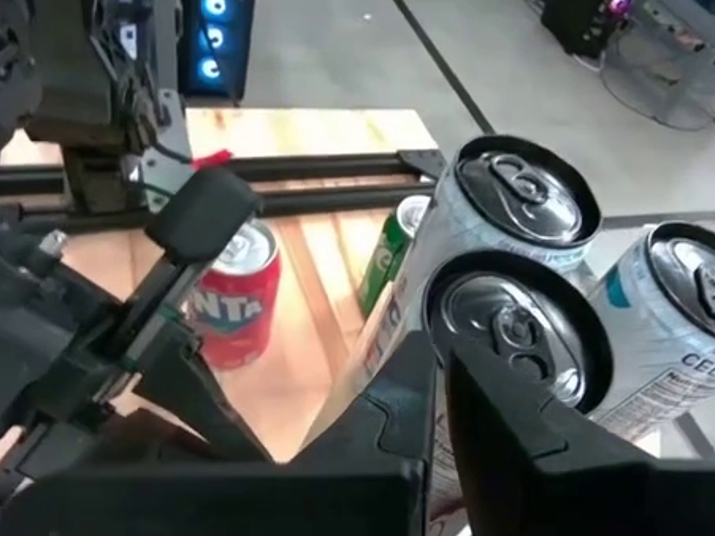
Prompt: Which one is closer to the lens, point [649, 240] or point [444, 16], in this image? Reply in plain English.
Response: Of point [649, 240] and point [444, 16], the one in front from the camera's view is point [649, 240].

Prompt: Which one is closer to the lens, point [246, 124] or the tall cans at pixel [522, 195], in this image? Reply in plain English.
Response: Of point [246, 124] and the tall cans at pixel [522, 195], the one in front from the camera's view is the tall cans at pixel [522, 195].

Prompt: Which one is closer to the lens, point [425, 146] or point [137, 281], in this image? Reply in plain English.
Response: Of point [425, 146] and point [137, 281], the one in front from the camera's view is point [137, 281].

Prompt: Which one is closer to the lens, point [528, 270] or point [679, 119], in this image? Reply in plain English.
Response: Of point [528, 270] and point [679, 119], the one in front from the camera's view is point [528, 270].

